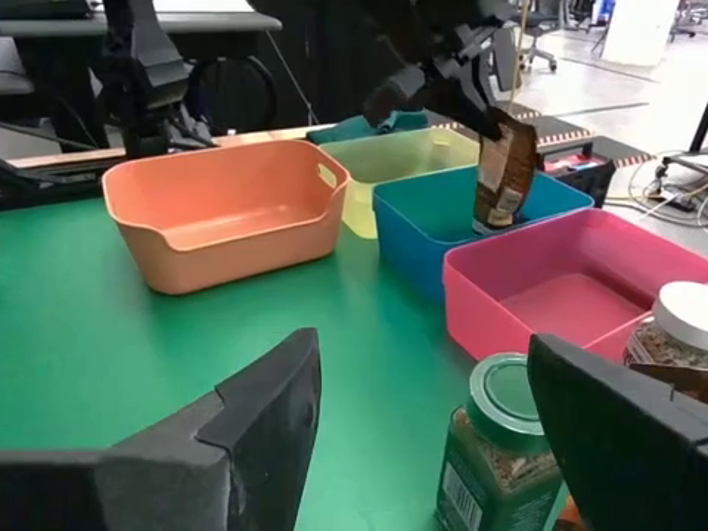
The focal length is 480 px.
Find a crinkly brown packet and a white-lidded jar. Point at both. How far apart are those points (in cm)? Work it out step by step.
Crinkly brown packet: pixel (503, 170), depth ≈ 43.7 cm
White-lidded jar: pixel (695, 332), depth ≈ 23.9 cm
Difference across the image ≈ 13.0 cm
Depth difference = 43.7 − 23.9 = 19.8 cm
Total distance = √(difference across the image² + depth difference²) = √(13.0² + 19.8²) = 23.7 cm
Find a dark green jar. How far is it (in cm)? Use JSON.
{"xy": [497, 456], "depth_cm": 19.4}
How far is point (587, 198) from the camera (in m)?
0.453
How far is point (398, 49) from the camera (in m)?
0.407
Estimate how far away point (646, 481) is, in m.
0.066
